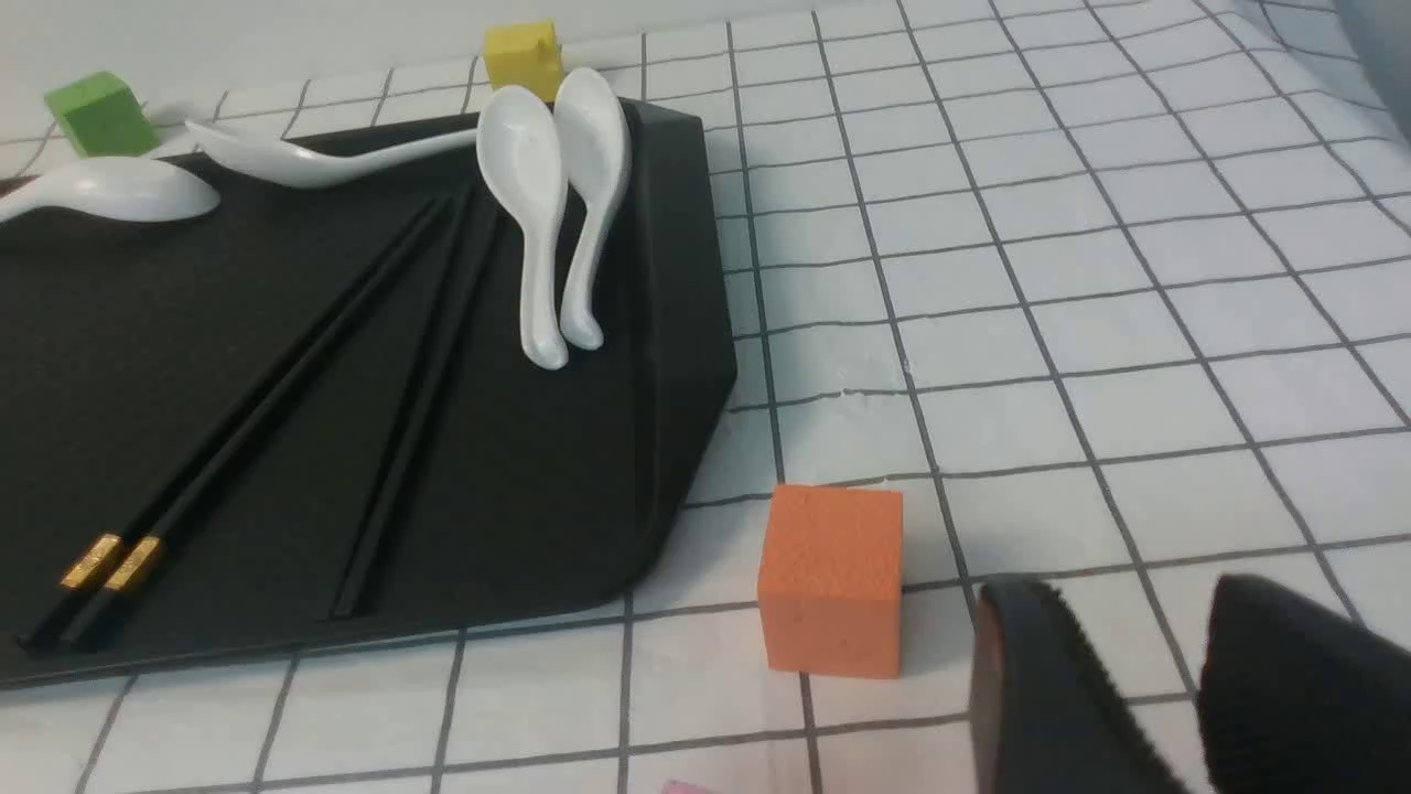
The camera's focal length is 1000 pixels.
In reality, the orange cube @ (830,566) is 3 centimeters wide.
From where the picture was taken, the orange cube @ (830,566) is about 23 centimeters away.
